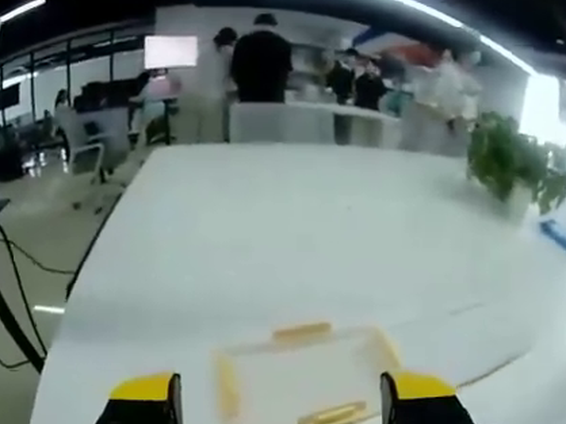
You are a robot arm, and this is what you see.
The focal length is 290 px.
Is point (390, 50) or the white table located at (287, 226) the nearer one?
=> the white table located at (287, 226)
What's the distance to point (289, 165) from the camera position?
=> 92.4 centimeters
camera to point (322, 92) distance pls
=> 390.1 centimeters
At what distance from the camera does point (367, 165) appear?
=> 100.2 centimeters
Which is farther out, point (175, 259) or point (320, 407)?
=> point (175, 259)
